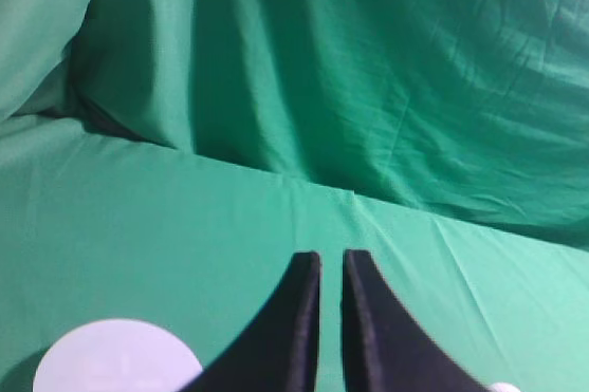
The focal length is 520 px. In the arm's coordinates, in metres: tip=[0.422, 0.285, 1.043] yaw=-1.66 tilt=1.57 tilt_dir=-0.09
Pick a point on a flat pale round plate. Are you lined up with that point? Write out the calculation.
Flat pale round plate: pixel (112, 372)
Going straight down, the gripper lands: below the picture
Gap right in the picture ≈ -0.081 m
Gap up in the picture ≈ 0.190 m
Picture right, in the arm's axes = (cos(yaw), sin(yaw)) = (cos(-1.66), sin(-1.66)) = (-0.089, -0.996)
Picture up, in the arm's axes = (-sin(yaw), cos(yaw)) = (0.996, -0.089)
Move = gap right × picture right + gap up × picture up = -0.081 × (-0.089, -0.996) + 0.190 × (0.996, -0.089) = (0.196, 0.064) m
Target = tip + move = (0.422, 0.285) + (0.196, 0.064) = (0.618, 0.349) m
Length of the move = √(0.196² + 0.064²) = 0.206 m
Lined up (within 0.02 m)? 0.206 ≥ 0.02, so no
